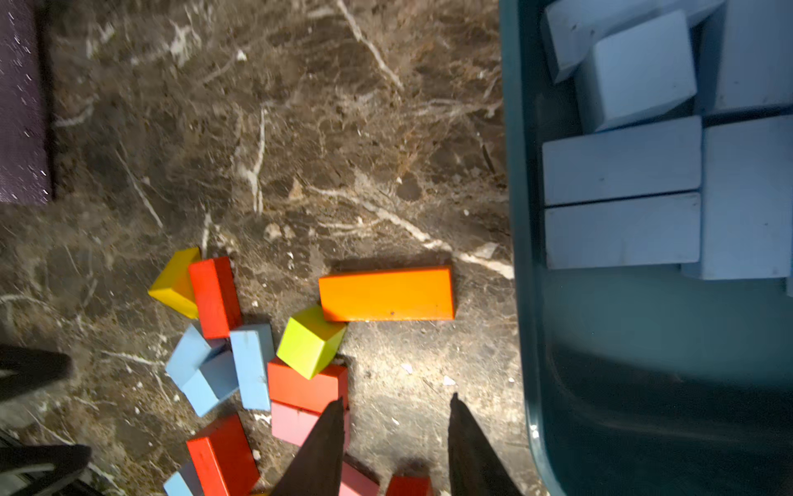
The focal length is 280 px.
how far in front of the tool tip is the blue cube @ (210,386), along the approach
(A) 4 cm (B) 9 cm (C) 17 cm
(B)
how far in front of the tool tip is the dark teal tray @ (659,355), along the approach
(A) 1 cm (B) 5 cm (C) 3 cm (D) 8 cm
(B)
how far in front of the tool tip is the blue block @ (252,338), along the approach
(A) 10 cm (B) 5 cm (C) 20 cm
(A)
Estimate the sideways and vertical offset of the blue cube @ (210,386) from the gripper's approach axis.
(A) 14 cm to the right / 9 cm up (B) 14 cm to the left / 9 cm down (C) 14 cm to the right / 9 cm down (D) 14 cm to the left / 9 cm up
(B)
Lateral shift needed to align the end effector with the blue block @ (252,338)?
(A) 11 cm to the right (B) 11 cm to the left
(B)
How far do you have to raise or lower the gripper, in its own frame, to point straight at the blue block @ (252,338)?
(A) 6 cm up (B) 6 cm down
(B)
